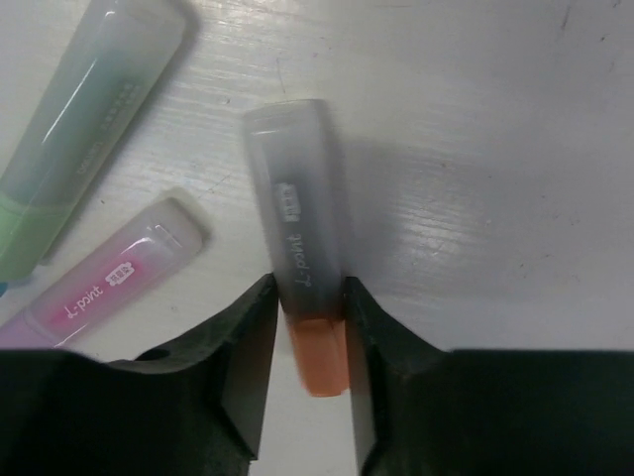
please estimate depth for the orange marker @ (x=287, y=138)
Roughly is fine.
About 4 inches

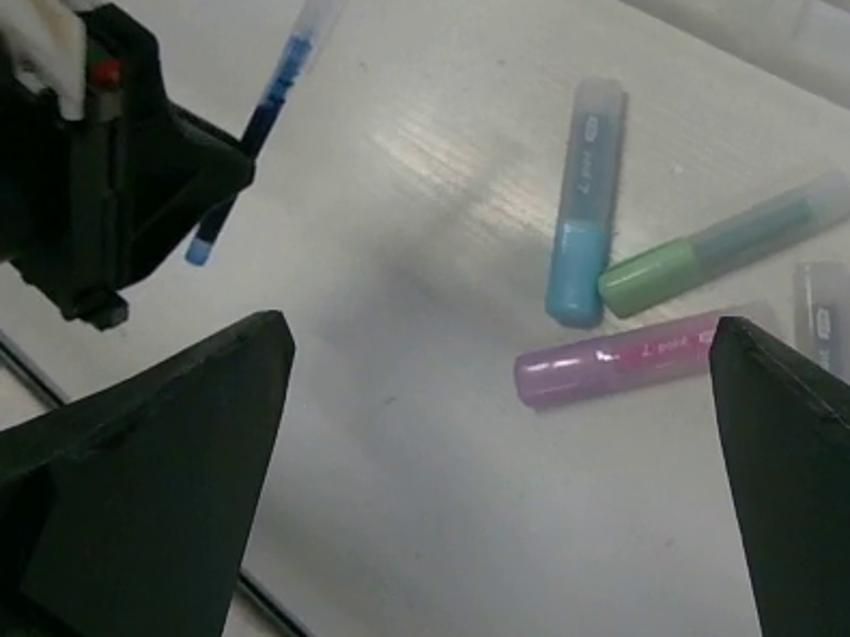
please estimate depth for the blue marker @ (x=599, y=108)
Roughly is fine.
About 16 inches

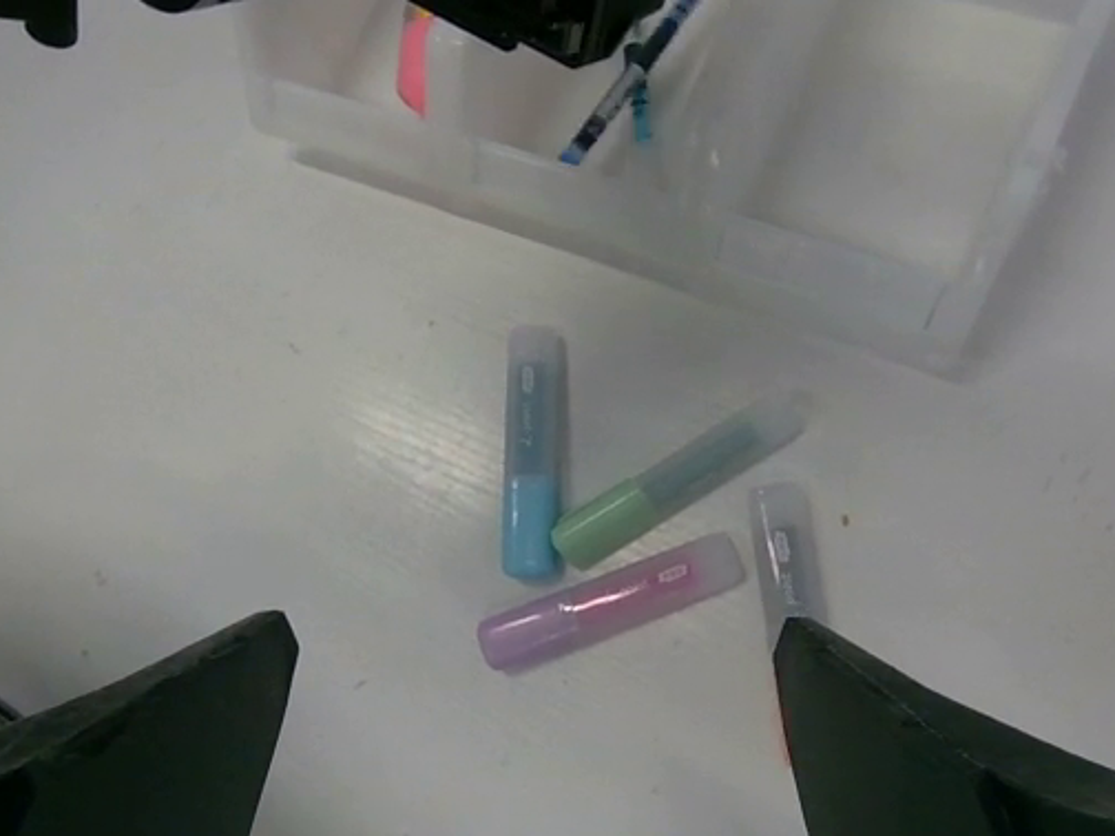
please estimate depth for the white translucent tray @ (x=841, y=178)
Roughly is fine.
About 15 inches

